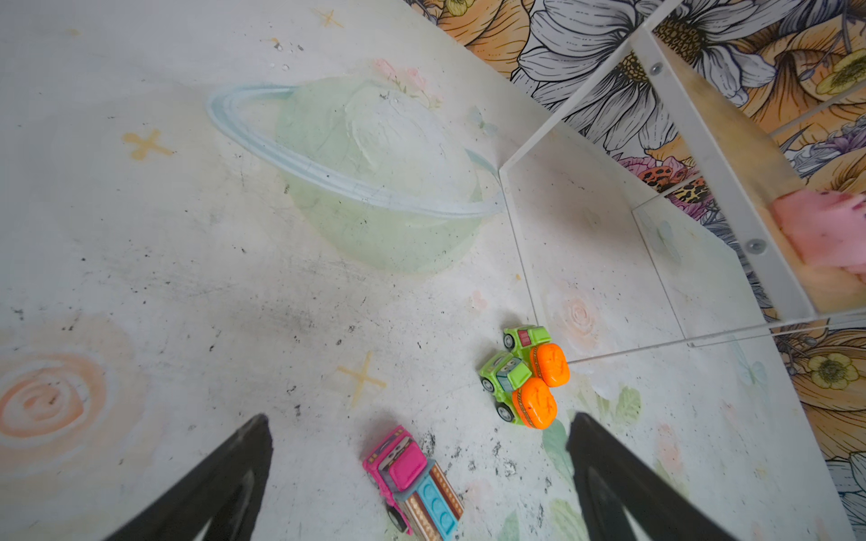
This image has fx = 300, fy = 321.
| the pink-and-teal car at pixel column 412, row 483 offset from the jaw tips along pointing direction (millimeters) | 30 |
| side offset from the fingertips to the pink-and-teal car at pixel column 412, row 483 (millimeters) | 4 left |
| Cam view up-or-down from the gripper axis for the pink-and-teal car at pixel column 412, row 483 | down |
